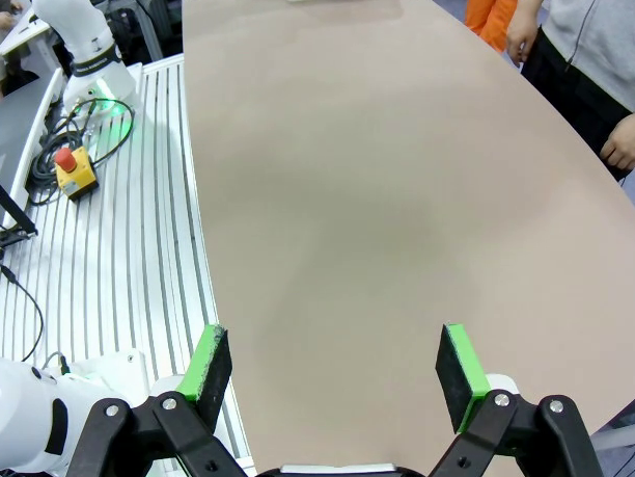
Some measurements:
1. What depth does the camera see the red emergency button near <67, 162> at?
605 mm, roughly.
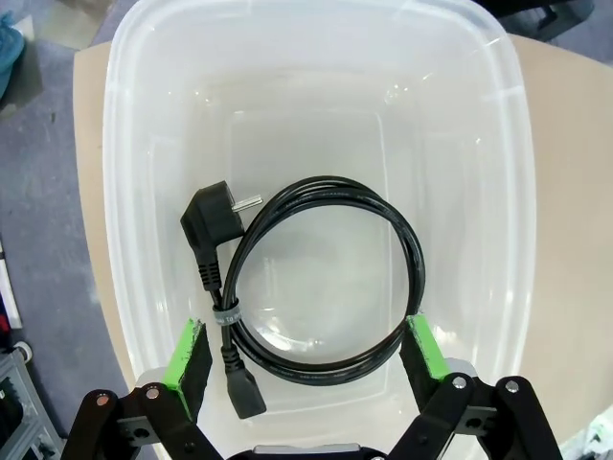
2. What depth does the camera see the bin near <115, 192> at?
129 mm, roughly.
